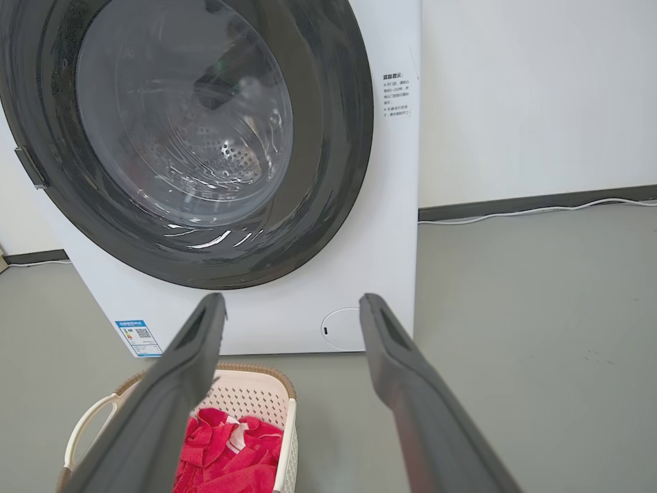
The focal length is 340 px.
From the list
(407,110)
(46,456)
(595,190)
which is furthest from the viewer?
(595,190)

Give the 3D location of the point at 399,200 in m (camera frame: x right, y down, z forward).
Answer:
(0.101, -0.066, 0.510)

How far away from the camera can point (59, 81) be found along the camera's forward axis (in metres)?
0.42

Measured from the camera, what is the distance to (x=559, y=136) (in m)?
1.03

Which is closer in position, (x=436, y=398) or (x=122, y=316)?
(x=436, y=398)

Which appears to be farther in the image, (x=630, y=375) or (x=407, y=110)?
(x=630, y=375)

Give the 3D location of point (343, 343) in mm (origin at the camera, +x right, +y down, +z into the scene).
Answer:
(30, 193, 665)

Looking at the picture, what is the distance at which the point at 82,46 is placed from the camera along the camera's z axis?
403 millimetres

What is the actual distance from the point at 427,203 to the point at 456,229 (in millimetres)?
129

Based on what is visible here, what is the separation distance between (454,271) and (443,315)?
0.18m

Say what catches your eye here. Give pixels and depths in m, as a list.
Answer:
- basket [252,393]: 0.522 m

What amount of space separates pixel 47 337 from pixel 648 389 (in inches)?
54.25

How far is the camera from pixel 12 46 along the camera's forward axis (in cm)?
37.6

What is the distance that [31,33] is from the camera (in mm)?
373

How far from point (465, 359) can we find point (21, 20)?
2.770 ft

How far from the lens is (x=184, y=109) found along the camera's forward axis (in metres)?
0.49

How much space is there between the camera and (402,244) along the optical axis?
54.9cm

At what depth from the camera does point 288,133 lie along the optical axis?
462 mm
